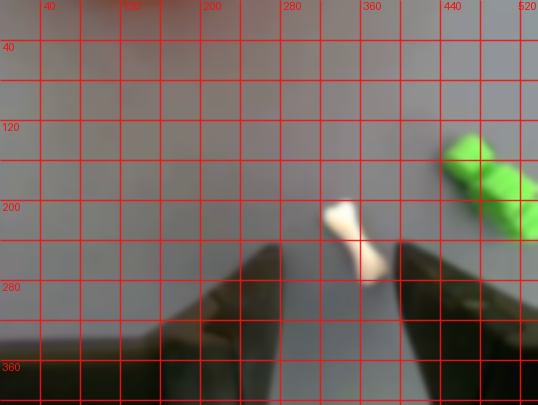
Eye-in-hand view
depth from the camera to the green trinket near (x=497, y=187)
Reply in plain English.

About 9.8 centimetres from the camera.

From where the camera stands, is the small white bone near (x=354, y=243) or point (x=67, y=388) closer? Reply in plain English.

Closer: point (x=67, y=388)

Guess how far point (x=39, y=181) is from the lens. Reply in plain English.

Maybe 10.7 centimetres.

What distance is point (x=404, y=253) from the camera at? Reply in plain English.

Looks like 9.3 centimetres.

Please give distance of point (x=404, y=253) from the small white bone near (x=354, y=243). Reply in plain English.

Roughly 1.7 centimetres.

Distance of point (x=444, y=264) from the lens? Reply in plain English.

Looks like 8.5 centimetres.

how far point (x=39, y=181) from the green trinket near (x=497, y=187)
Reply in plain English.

~12.6 centimetres

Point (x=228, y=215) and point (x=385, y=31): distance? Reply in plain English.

Around 7.3 centimetres.

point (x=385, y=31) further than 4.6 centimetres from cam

Yes.

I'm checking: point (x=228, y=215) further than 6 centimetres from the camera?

Yes.

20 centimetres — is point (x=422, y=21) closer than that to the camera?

Yes.

